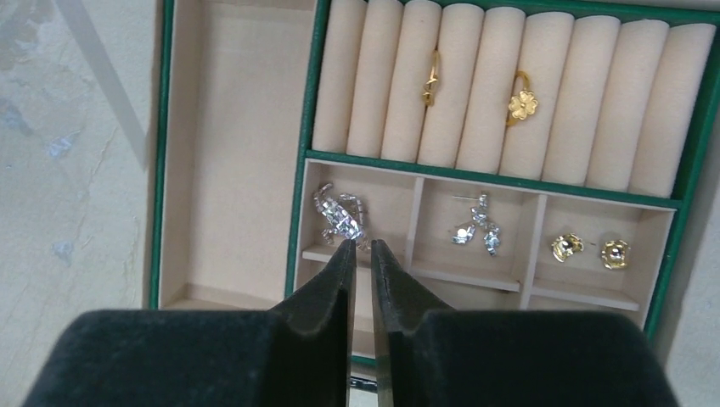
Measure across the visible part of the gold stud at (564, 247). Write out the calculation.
Physical size ≈ 1.3 cm
Edge pixels: (553, 254), (580, 238)
Size in pixels = √((580 − 553)² + (254 − 238)²) = 31 px
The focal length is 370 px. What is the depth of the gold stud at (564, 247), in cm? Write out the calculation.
Distance = focal length × physical size / size in pixels = 370 × 1.3 / 31 = 15.5 cm
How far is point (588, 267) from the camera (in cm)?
15.9
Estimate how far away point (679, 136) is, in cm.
13.3
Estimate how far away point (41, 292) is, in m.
0.252
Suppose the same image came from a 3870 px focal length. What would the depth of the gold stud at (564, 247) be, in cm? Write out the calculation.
Distance = focal length × physical size / size in pixels = 3870 × 1.3 / 31 = 162.3 cm
